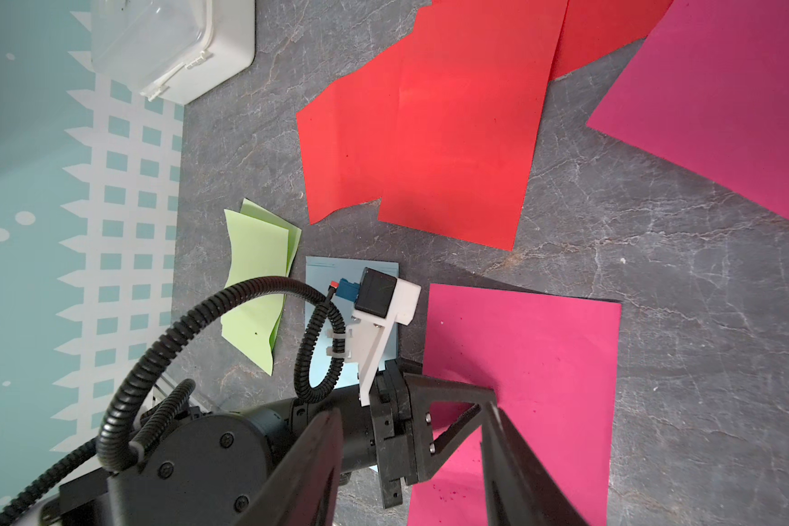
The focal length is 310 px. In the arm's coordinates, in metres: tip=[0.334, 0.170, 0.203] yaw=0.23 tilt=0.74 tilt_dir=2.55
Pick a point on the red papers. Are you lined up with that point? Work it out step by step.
Red papers: pixel (447, 142)
Spot straight below the gripper: (527, 341)
Gap right in the picture ~ -0.070 m
Gap up in the picture ~ 0.172 m
Picture right, in the arm's axes = (cos(yaw), sin(yaw)) = (cos(0.23), sin(0.23)) = (0.974, 0.228)
Picture up, in the arm's axes = (-sin(yaw), cos(yaw)) = (-0.228, 0.974)
Move = gap right * picture right + gap up * picture up = -0.070 * (0.974, 0.228) + 0.172 * (-0.228, 0.974) = (-0.107, 0.152) m
Goal = tip + move = (0.334, 0.170) + (-0.107, 0.152) = (0.227, 0.322) m
Length of the move = sqrt((-0.107)**2 + 0.152**2) = 0.186 m
Lined up (within 0.02 m)? 0.186 >= 0.02, so no
